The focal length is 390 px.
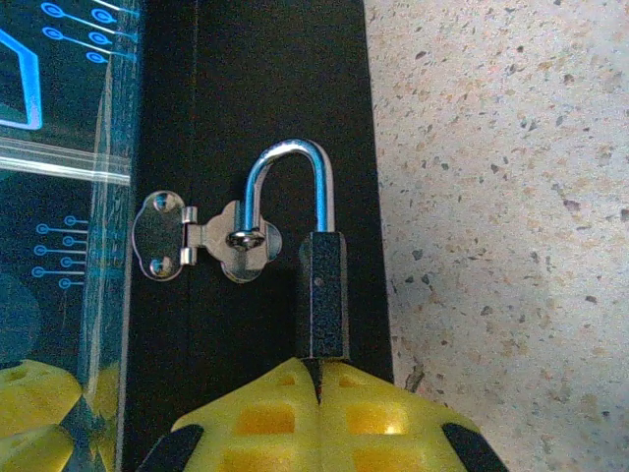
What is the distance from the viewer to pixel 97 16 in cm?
36.1

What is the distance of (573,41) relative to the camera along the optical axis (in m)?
0.092

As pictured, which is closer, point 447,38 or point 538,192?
point 538,192

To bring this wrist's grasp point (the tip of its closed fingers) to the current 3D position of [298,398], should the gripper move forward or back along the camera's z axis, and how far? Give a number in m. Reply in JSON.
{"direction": "back", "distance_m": 0.021}

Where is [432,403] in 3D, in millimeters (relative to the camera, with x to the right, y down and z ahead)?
(21, 30, 70)

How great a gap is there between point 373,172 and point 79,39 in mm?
402

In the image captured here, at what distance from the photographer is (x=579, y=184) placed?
0.089 meters

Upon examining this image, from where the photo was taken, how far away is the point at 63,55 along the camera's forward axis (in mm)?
414

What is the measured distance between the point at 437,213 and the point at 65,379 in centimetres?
20.2

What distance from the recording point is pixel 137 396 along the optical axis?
0.088 metres

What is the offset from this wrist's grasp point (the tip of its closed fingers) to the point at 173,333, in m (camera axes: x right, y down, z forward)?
(-0.037, -0.011, 0.002)

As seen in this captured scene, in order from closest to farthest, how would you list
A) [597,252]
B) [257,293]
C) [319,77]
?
[597,252] → [257,293] → [319,77]

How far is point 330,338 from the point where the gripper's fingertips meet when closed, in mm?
15

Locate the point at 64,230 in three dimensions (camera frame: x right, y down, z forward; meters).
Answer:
(-0.443, -0.016, 0.671)

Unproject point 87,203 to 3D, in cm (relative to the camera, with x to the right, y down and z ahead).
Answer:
(-41.5, -6.7, 69.4)

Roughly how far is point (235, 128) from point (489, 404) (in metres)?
0.109

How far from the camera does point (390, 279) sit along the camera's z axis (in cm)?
13.7

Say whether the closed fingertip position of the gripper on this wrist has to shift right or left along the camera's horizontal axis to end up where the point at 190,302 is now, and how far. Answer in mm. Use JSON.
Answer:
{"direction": "left", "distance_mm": 34}

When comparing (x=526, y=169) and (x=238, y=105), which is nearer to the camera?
(x=526, y=169)

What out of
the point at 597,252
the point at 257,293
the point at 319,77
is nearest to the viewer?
the point at 597,252

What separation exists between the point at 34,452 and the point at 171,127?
145 millimetres

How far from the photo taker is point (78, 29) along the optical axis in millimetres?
377

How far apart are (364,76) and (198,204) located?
0.096m

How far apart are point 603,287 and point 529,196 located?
2.8 cm

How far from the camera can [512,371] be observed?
0.322 feet

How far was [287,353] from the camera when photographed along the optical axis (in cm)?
10.8

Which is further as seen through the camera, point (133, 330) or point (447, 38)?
point (447, 38)
